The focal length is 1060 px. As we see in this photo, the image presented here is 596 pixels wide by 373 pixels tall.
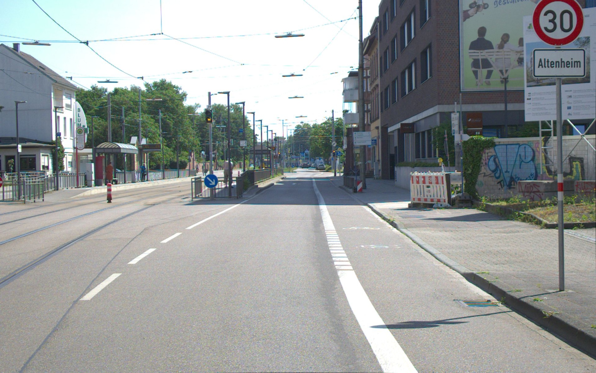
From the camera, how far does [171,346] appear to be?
9170mm

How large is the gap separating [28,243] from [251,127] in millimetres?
37141

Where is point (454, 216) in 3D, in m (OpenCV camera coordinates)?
(4.30, 0.91, 28.85)

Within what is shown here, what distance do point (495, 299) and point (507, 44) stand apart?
38810mm

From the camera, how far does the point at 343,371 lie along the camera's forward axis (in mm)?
8094

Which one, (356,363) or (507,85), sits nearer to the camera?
(356,363)

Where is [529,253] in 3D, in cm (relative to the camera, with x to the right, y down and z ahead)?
(390, 118, 1776)

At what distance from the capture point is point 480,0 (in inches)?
1963

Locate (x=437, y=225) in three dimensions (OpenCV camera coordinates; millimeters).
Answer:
(3421, 1035, 25791)

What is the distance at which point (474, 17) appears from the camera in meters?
49.9

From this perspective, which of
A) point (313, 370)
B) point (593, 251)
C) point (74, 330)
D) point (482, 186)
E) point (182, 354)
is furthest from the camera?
point (482, 186)

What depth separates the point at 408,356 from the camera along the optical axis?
870 centimetres

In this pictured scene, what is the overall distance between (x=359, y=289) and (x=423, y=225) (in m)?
12.5

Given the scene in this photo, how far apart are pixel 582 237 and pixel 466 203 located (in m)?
12.2

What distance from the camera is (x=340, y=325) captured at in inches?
412

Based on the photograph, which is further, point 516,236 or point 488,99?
point 488,99

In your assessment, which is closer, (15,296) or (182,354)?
(182,354)

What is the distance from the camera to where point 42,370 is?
8028 mm

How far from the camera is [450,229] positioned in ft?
80.2

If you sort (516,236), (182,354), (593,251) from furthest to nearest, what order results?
(516,236)
(593,251)
(182,354)

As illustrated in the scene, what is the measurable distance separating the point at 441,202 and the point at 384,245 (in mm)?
13127

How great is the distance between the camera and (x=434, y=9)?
186 feet

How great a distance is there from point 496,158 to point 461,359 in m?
25.3
